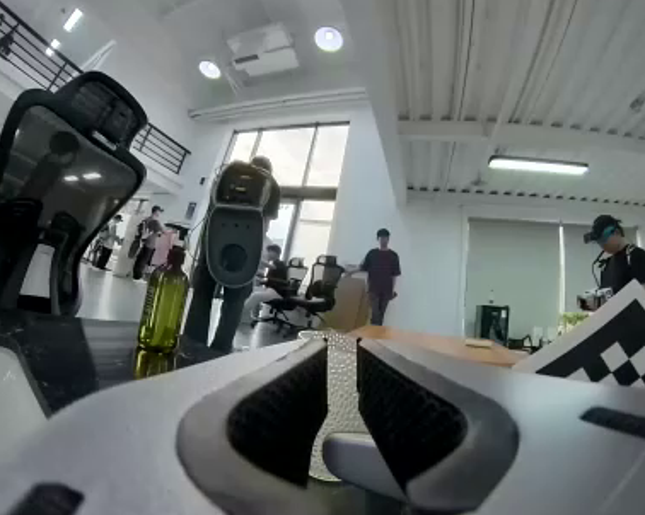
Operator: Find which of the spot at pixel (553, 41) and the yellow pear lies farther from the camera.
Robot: This photo doesn't show any yellow pear.
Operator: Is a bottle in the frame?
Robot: Yep
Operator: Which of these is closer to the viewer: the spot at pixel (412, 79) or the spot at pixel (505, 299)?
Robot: The spot at pixel (412, 79)
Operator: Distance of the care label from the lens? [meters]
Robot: This image doesn't seem to have a care label in it.
